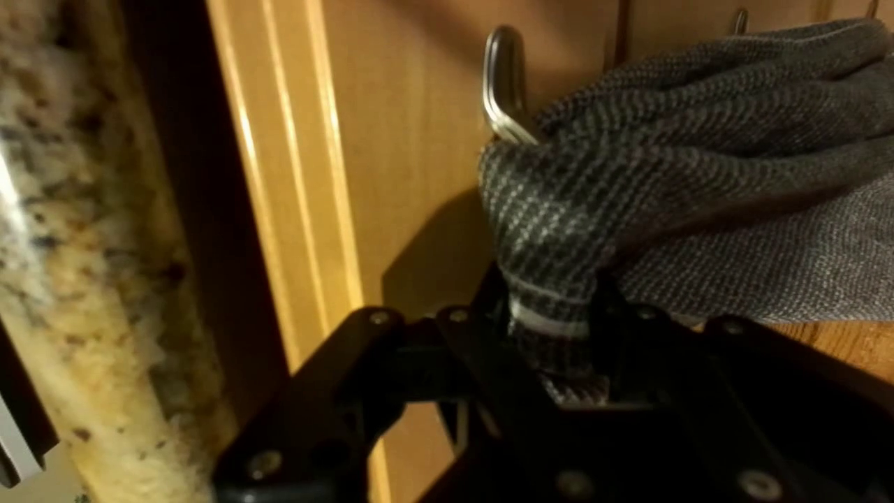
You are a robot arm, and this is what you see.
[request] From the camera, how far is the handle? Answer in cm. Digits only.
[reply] 14.6
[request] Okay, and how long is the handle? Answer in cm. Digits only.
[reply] 3.2
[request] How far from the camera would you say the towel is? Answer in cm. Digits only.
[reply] 13.8
